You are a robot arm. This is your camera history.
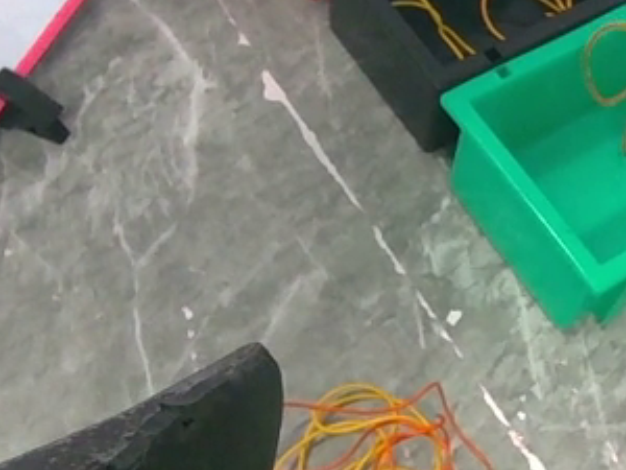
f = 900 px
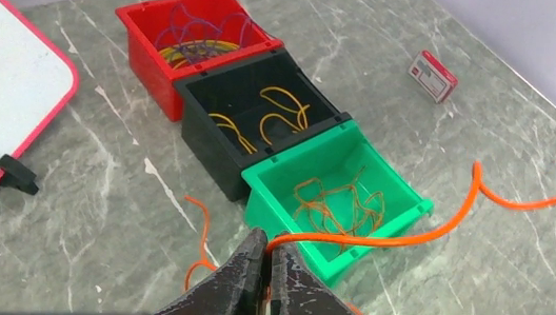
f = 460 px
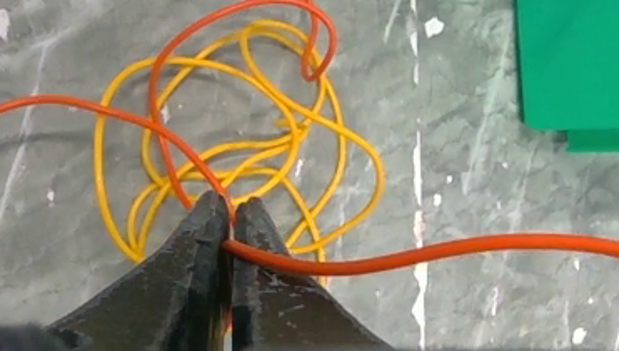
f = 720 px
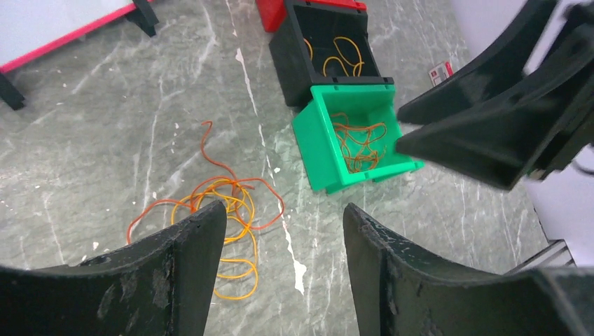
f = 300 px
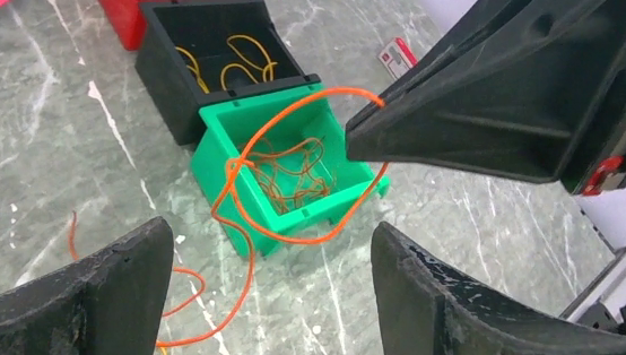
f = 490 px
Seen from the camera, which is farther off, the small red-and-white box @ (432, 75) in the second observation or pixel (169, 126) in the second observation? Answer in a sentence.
The small red-and-white box @ (432, 75) in the second observation is deeper.
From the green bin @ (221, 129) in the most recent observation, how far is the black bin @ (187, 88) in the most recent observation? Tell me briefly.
Looks like 4.8 cm.
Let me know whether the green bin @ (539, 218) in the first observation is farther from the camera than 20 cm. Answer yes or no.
Yes.
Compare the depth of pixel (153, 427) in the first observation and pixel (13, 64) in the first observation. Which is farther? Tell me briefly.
Pixel (13, 64) in the first observation, I'd say.
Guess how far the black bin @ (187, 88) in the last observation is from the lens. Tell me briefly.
Looks like 39.9 cm.
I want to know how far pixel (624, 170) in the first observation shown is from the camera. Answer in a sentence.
The camera is 48.8 cm from pixel (624, 170) in the first observation shown.
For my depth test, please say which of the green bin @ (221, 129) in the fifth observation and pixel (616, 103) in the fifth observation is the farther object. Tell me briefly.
the green bin @ (221, 129) in the fifth observation
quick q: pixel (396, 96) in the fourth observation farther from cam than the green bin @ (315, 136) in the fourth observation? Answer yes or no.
Yes.
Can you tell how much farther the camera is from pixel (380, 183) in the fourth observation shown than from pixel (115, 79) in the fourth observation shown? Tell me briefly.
Around 13.8 cm deeper.
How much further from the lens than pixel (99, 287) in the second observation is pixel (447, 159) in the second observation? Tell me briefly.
About 19.0 cm.
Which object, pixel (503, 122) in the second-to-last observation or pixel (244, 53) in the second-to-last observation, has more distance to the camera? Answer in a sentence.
The farther one is pixel (244, 53) in the second-to-last observation.
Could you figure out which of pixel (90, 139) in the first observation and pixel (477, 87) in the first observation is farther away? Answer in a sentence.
Pixel (90, 139) in the first observation is the more distant one.
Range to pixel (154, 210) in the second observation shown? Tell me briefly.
Around 44.7 cm.
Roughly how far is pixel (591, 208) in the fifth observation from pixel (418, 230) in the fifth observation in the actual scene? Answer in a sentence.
My estimate is 40.0 cm.
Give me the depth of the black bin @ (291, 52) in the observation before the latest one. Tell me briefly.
37.8 cm.
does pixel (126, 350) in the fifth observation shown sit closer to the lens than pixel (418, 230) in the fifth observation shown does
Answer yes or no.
Yes.
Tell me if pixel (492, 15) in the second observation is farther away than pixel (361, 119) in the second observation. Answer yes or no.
Yes.
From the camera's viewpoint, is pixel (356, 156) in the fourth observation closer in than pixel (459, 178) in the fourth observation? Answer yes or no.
Yes.
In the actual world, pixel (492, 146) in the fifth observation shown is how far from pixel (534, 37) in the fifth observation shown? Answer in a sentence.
They're about 5.1 cm apart.
